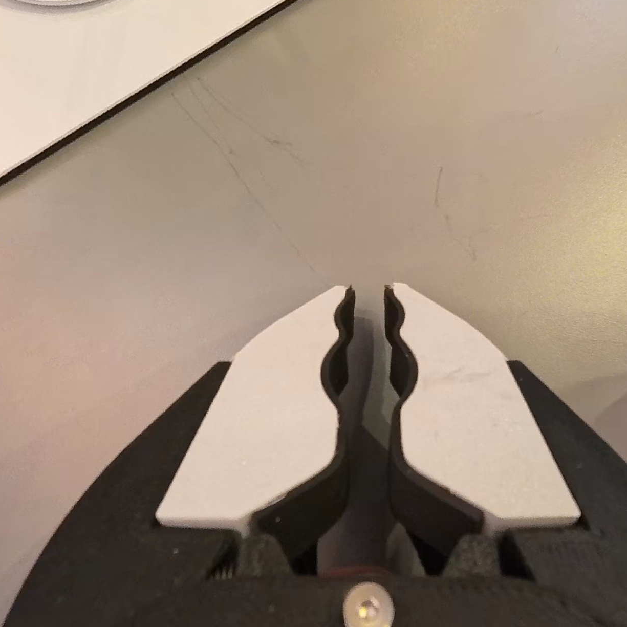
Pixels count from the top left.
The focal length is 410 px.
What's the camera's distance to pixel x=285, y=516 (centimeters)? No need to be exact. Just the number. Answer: 7
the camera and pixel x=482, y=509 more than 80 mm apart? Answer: no
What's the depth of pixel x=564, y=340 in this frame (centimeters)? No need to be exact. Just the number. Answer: 14
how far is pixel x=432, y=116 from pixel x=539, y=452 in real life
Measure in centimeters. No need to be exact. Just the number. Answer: 15
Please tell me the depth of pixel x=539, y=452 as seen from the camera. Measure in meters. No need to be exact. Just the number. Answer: 0.07
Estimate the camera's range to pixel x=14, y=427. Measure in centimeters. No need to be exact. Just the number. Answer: 15
